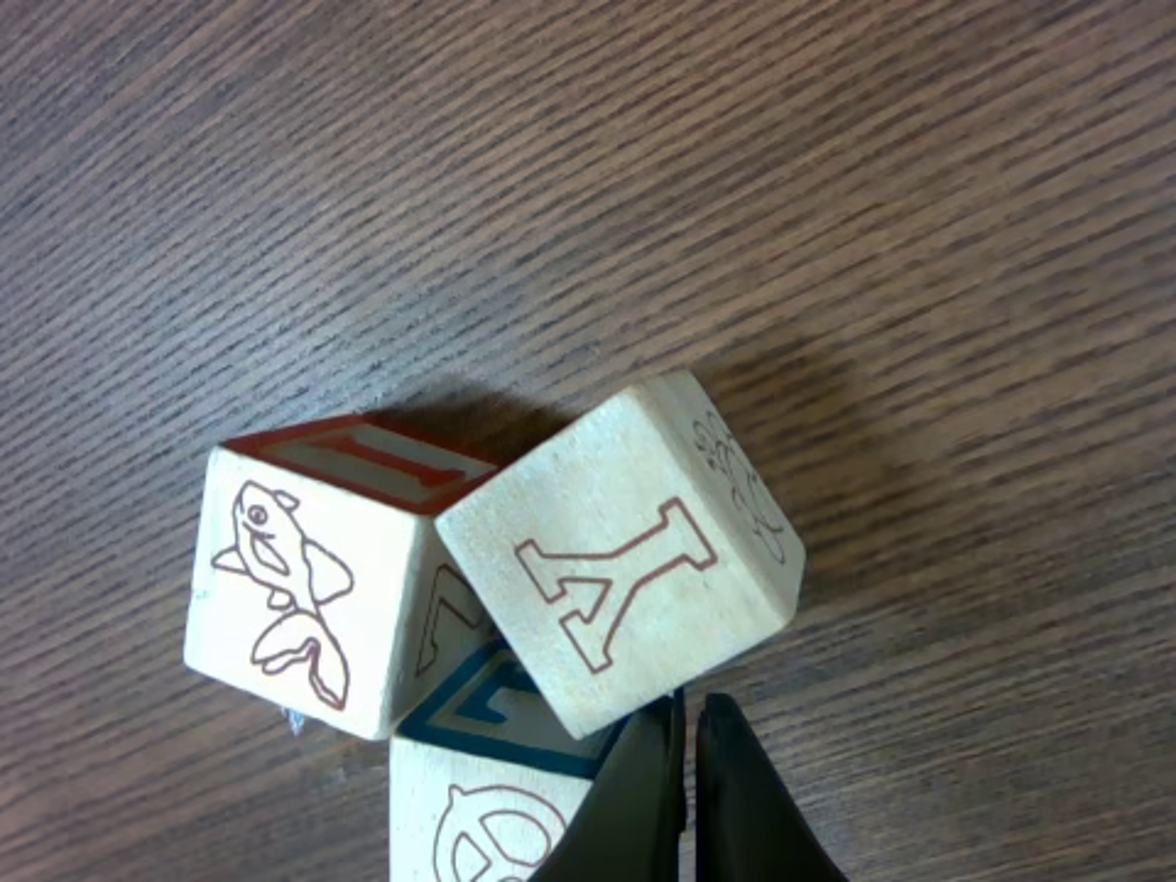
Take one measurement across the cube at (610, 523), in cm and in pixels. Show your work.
Actual span ≈ 3.0 cm
Endpoints: (555, 437), (704, 670)
Apparent span = sqrt((704 - 555)^2 + (670 - 437)^2) = 277 px
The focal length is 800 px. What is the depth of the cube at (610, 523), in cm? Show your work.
Depth = focal length * actual span / apparent span = 800 * 3.0 / 277 = 8.7 cm
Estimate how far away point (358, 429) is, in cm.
11.3
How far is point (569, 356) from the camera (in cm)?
11.4
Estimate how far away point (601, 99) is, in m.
0.107
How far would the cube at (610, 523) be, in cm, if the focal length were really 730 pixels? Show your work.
Depth = focal length * actual span / apparent span = 730 * 3.0 / 277 = 7.9 cm
